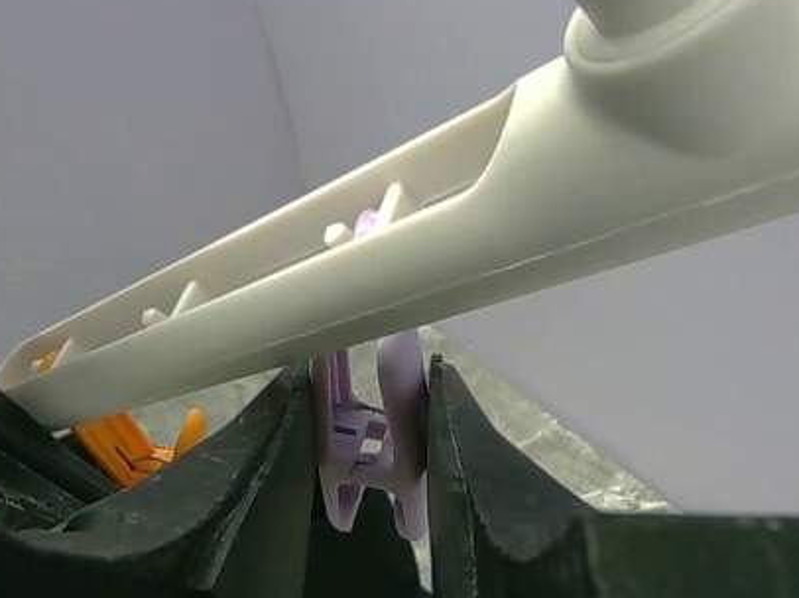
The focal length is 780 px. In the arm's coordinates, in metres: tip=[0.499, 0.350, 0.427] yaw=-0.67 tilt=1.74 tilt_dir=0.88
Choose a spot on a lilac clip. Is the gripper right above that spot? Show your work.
Lilac clip: at (347, 421)
Spot straight below the gripper: (371, 381)
Gap right in the image ≈ -0.003 m
Gap up in the image ≈ -0.012 m
Image right, in the arm's axes = (cos(yaw), sin(yaw)) = (cos(-0.67), sin(-0.67)) = (0.784, -0.621)
Image up, in the arm's axes = (-sin(yaw), cos(yaw)) = (0.621, 0.784)
Move = gap right × image right + gap up × image up = -0.003 × (0.784, -0.621) + (-0.012) × (0.621, 0.784) = (-0.010, -0.008) m
Target = tip + move = (0.499, 0.350) + (-0.010, -0.008) = (0.489, 0.342) m
Length of the move = √((-0.010)² + (-0.008)²) = 0.013 m
Lined up (within 0.02 m)? 0.013 < 0.02, so yes
